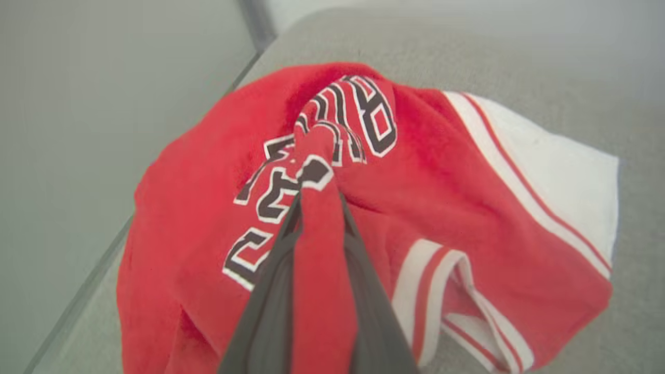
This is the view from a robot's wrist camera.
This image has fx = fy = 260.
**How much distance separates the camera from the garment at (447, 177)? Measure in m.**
0.160m

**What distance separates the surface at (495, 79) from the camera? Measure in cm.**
22.6cm

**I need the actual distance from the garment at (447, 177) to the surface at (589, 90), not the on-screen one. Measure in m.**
0.198m

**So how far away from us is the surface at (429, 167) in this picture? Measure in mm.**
164mm

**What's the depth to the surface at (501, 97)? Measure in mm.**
216mm

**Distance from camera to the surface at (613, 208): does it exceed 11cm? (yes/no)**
yes

